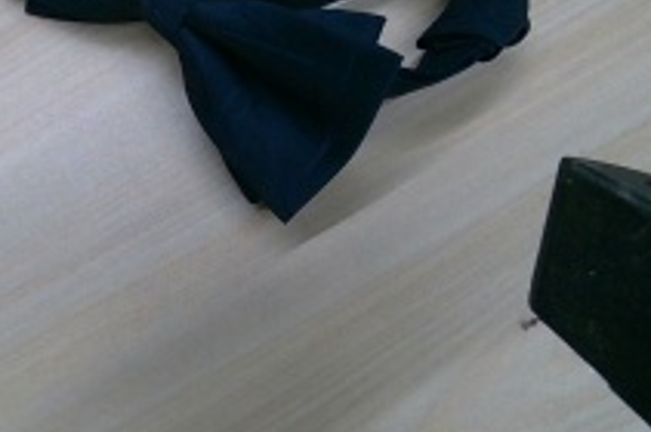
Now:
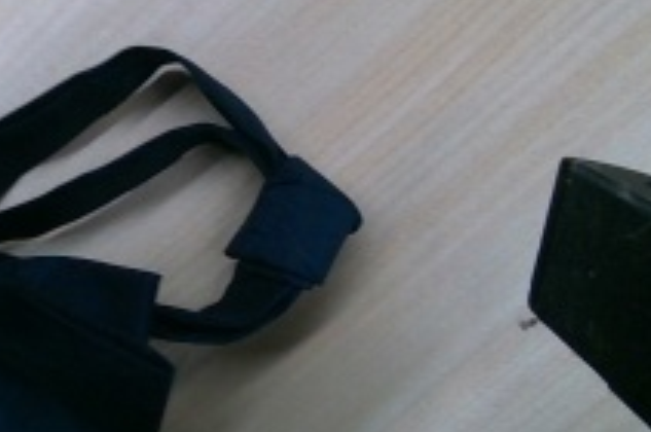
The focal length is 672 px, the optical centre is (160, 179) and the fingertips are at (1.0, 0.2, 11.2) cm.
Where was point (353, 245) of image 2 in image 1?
[514, 55]
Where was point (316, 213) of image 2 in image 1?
[502, 1]
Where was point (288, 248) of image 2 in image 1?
[478, 21]
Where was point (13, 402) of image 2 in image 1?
[254, 105]
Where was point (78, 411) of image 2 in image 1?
[303, 116]
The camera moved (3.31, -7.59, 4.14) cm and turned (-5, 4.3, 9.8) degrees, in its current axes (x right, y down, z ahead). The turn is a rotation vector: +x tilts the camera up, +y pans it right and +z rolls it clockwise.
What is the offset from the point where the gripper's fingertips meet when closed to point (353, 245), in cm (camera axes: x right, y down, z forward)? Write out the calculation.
In image 1: (514, 55)
Lens distortion: small
With the camera's turn undone = (514, 55) rotated by (5, -4.3, -9.8) degrees = (429, -55)
Shift in y = -55 − 245 = -300 px
Pixels from centre = -55 − 179 = -234 px
Depth = (focal length × move down − pixels from centre × move ahead) ÷ shift = (672 × (-7.59) − (-234) × 4.14) ÷ (-300) = (-5100.48 − (-968.76)) ÷ (-300) = -4131.72 ÷ (-300) = 13.8 cm
Right of the camera = (x − centre x) × depth ÷ focal length = (353 − 160) × 13.8 ÷ 672 = 4.0 cm
Down from the camera = (y − centre y) × depth ÷ focal length = (245 − 179) × 13.8 ÷ 672 = 1.4 cm
Offset = (right, down, depth) − fingertips = (4.0, 1.4, 13.8) − (1.0, 0.2, 11.2) = (3.0, 1.2, 2.6) cm
Between the fingers? no
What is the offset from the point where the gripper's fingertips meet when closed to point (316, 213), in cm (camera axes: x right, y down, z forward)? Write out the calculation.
In image 1: (502, 1)
Lens distortion: small
With the camera's turn undone = (502, 1) rotated by (5, -4.3, -9.8) degrees = (411, -108)
Shift in y = -108 − 213 = -321 px
Pixels from centre = -108 − 179 = -287 px
Depth = (focal length × move down − pixels from centre × move ahead) ÷ shift = (672 × (-7.59) − (-287) × 4.14) ÷ (-321) = (-5100.48 − (-1188.18)) ÷ (-321) = -3912.3 ÷ (-321) = 12.2 cm
Right of the camera = (x − centre x) × depth ÷ focal length = (316 − 160) × 12.2 ÷ 672 = 2.8 cm
Down from the camera = (y − centre y) × depth ÷ focal length = (213 − 179) × 12.2 ÷ 672 = 0.6 cm
Offset = (right, down, depth) − fingertips = (2.8, 0.6, 12.2) − (1.0, 0.2, 11.2) = (1.8, 0.4, 1.0) cm
Between the fingers? maybe
